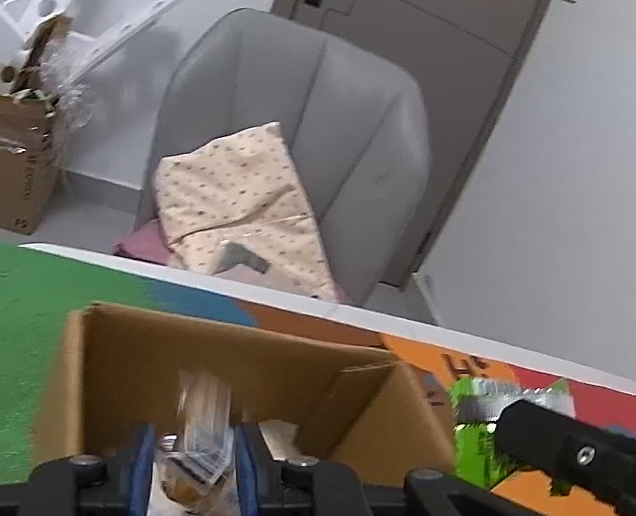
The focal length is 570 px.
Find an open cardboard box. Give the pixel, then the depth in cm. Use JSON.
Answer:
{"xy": [204, 355], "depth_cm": 24.0}

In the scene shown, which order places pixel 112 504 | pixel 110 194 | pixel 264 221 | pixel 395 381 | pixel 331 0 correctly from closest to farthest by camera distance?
pixel 112 504 → pixel 395 381 → pixel 264 221 → pixel 331 0 → pixel 110 194

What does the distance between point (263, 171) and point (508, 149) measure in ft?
4.025

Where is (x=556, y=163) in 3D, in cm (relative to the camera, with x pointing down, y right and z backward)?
(-29.3, 74.4, -164.2)

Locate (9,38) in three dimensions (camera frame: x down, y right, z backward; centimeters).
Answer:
(-63.4, -82.0, -133.9)

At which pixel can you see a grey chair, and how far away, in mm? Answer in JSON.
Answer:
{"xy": [296, 148], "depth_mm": 1037}

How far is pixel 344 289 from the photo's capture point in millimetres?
1032

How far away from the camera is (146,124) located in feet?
5.932

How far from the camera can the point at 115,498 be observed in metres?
0.091

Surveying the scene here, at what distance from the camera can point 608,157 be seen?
4.676ft

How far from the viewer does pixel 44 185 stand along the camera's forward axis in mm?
1588

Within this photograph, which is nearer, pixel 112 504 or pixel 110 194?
pixel 112 504

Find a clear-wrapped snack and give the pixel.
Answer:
(200,432)

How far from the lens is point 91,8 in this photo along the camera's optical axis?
1.534m

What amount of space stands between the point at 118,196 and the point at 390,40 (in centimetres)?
107.2

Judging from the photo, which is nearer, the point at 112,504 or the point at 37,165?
the point at 112,504

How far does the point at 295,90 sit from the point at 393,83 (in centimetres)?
18.2

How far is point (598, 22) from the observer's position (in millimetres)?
1540

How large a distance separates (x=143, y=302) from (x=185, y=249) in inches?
19.61

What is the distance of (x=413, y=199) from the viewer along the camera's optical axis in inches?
38.84
